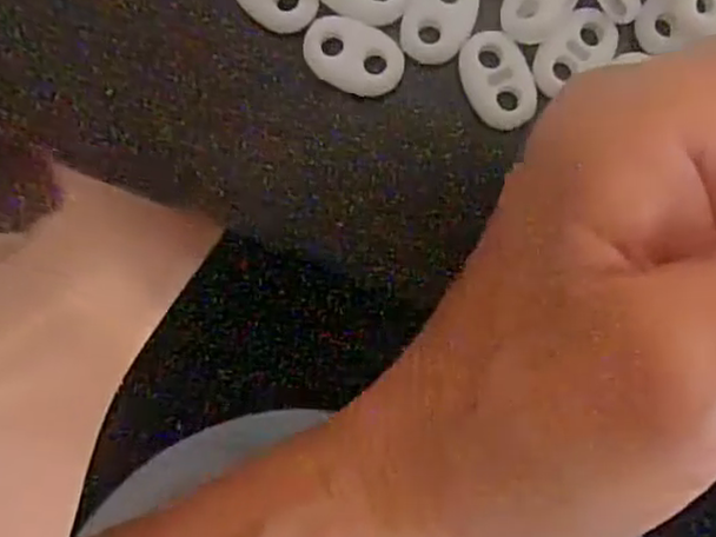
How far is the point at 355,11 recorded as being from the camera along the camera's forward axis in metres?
0.178

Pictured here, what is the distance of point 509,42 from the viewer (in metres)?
0.176

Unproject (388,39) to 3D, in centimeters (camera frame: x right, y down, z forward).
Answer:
(0.7, -5.1, 17.9)

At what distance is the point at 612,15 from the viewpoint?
171mm

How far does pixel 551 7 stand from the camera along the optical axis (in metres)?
0.172

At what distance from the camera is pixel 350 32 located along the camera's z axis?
0.585 ft

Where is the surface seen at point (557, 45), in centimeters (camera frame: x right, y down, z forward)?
(4.5, -5.1, 17.5)

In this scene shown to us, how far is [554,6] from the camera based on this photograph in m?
0.171

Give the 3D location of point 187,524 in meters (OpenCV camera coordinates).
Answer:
(-0.041, 0.063, 0.210)

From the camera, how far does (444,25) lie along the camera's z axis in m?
0.177

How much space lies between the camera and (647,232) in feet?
0.383

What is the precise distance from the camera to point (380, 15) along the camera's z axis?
0.585ft
